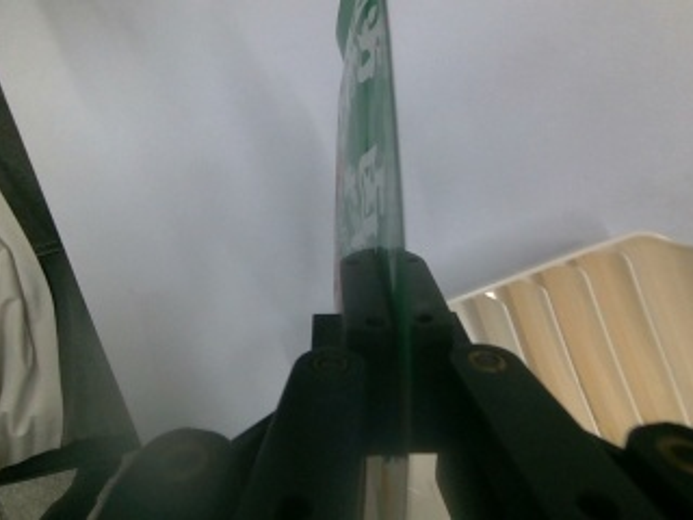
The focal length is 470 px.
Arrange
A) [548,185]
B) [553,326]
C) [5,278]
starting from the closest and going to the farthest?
[553,326] < [548,185] < [5,278]

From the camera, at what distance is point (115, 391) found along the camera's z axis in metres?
0.466

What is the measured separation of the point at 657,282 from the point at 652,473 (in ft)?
0.932

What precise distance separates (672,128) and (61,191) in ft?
1.426

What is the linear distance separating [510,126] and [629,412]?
20.2 cm

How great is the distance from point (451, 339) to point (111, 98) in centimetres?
34.4

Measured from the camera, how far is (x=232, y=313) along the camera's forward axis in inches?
13.51

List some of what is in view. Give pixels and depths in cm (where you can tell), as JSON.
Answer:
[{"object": "pouch", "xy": [371, 163]}, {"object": "tray", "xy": [639, 326], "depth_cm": 28.9}]

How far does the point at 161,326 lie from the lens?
1.139 ft

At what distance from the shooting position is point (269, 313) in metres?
0.342

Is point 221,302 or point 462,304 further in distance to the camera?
point 221,302

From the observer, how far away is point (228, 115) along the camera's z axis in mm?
334

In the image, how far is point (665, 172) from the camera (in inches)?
12.69

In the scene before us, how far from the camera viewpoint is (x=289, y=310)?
13.43 inches

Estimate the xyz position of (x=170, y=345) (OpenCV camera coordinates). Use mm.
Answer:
(-132, 64, 348)

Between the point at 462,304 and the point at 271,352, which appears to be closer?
the point at 462,304

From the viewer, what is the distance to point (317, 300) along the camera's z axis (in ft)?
1.114

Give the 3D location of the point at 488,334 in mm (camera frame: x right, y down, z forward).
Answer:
(95, 50, 318)
